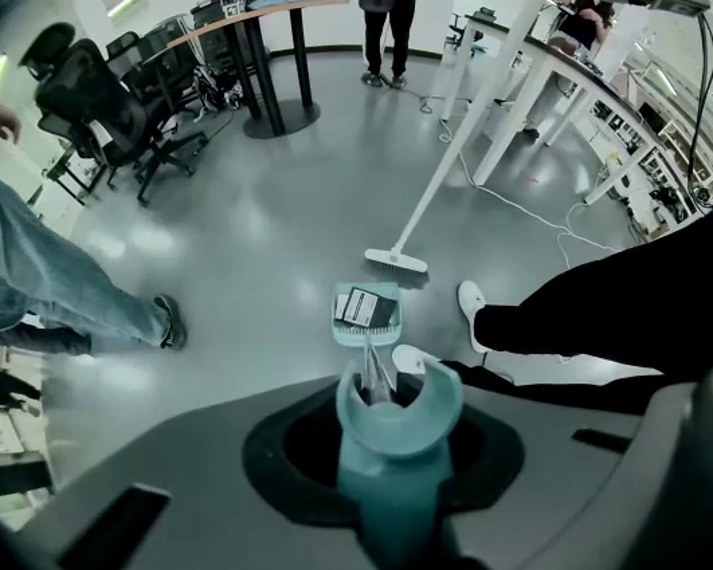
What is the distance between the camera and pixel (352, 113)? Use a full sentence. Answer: In camera coordinates, pixel (352, 113) has a depth of 118.8 centimetres.
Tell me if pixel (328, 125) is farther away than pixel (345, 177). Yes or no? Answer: Yes.
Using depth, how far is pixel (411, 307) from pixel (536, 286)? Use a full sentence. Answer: The straight-line distance between pixel (411, 307) and pixel (536, 286) is 66.1 centimetres.
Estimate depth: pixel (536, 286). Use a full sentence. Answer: As far as I can tell, pixel (536, 286) is 76.4 centimetres from the camera.
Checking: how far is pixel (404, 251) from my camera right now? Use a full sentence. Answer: Looking through the camera, pixel (404, 251) is about 84.0 centimetres away.
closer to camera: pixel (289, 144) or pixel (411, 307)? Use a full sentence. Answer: Of pixel (289, 144) and pixel (411, 307), the camera is closer to pixel (411, 307).
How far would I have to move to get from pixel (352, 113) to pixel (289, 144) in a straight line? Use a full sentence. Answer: The real-world distance between pixel (352, 113) and pixel (289, 144) is approximately 53.5 centimetres.
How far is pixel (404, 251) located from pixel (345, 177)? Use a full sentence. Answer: Going straight from pixel (404, 251) to pixel (345, 177) covers 51.3 centimetres.
